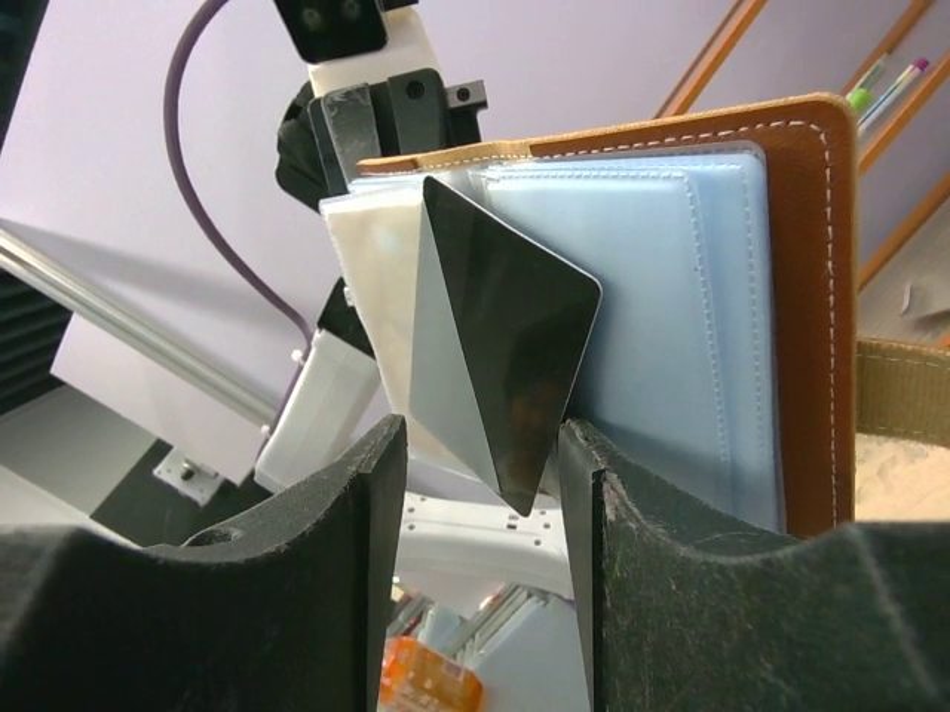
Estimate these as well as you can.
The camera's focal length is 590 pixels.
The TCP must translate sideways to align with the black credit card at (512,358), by 8 mm to the right.
